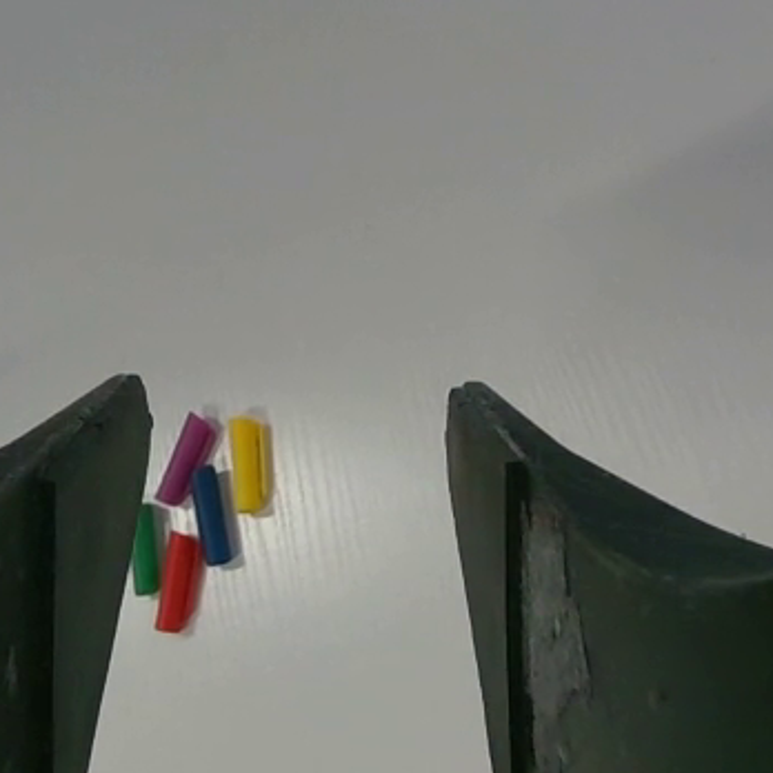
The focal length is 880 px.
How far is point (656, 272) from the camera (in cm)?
33.8
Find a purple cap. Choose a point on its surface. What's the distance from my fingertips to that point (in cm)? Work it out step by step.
Where the fingertips would meet: at (312, 388), depth ≈ 14.9 cm
Purple cap: at (196, 434), depth ≈ 39.3 cm
Ahead = object depth - fingertip depth = 39.3 - 14.9 = 24.4 cm
Right of the fingertips ≈ -5.7 cm
Down from the fingertips ≈ 4.8 cm
Straight-line distance = √(ahead² + right² + down²) = √(24.4² + (-5.7)² + 4.8²) = 25.5 cm
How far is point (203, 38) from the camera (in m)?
0.487
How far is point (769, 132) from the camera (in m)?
0.337
